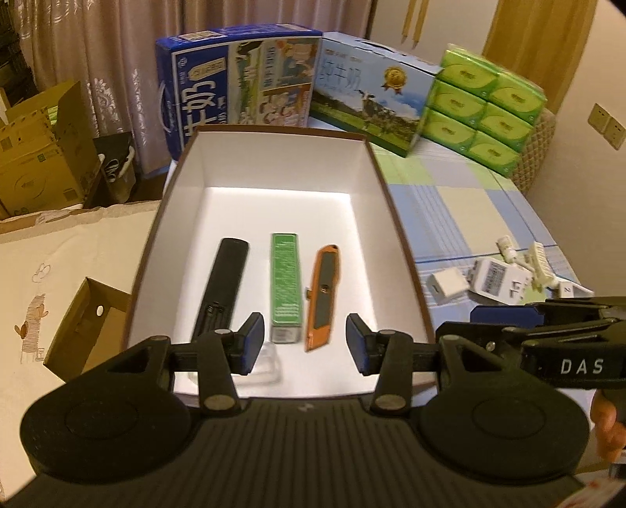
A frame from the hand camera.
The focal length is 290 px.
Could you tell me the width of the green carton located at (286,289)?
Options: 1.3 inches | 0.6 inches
1.3 inches
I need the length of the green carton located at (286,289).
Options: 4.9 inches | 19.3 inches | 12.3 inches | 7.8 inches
4.9 inches
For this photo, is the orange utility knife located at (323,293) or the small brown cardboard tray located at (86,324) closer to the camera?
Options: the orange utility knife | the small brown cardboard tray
the orange utility knife
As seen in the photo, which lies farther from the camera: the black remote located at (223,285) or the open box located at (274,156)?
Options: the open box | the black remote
the open box
